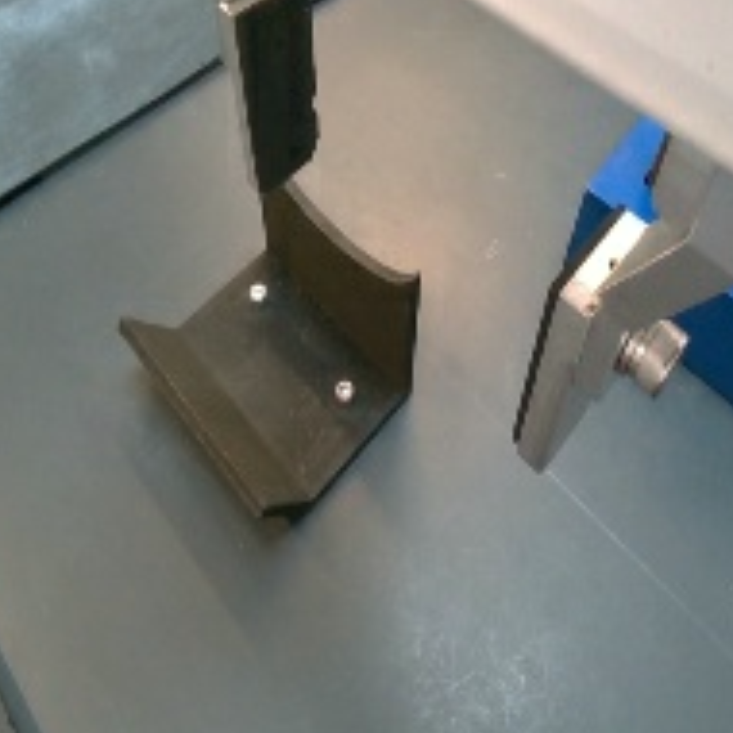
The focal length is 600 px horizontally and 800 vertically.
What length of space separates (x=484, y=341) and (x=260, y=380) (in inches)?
5.23

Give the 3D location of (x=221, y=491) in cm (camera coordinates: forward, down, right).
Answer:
(31.7, 5.0, -7.6)

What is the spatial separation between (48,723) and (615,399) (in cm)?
31.4

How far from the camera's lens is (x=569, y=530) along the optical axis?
1.005 ft

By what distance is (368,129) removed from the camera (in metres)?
0.45

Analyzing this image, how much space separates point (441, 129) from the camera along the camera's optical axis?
44.9cm

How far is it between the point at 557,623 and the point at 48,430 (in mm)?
281

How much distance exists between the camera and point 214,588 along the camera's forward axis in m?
0.29

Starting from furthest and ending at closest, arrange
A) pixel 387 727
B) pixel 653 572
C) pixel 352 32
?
1. pixel 352 32
2. pixel 653 572
3. pixel 387 727

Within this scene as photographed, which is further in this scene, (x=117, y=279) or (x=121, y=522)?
(x=117, y=279)

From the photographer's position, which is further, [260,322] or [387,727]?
[260,322]

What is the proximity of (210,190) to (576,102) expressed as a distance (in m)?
0.28

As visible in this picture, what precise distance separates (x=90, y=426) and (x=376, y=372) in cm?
16.1

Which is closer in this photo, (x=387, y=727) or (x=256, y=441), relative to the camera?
(x=387, y=727)

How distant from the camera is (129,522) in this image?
0.31m

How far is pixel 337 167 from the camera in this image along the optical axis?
430mm

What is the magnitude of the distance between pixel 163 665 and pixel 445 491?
0.15 metres

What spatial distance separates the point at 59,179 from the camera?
42.6cm

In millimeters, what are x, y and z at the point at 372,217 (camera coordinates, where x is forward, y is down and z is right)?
(408, -75, 4)

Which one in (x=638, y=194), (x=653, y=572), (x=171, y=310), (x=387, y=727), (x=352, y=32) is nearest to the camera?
(x=387, y=727)

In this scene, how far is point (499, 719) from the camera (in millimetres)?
265

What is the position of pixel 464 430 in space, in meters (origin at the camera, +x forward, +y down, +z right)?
(0.333, 0.027, 0.055)

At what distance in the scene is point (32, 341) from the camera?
1.187ft
